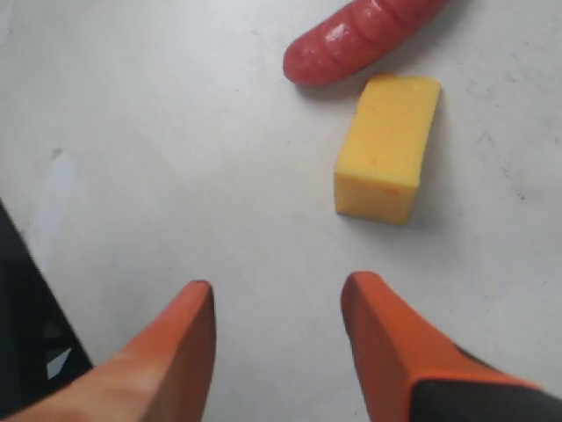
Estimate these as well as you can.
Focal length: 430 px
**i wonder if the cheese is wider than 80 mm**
no

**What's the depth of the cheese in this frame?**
Roughly 174 mm from the viewpoint.

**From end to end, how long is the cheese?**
Roughly 67 mm.

